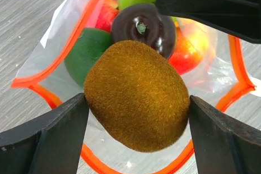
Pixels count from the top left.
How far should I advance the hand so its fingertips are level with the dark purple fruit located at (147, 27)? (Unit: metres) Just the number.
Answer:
0.076
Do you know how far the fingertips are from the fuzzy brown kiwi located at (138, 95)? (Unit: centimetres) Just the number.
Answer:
2.6
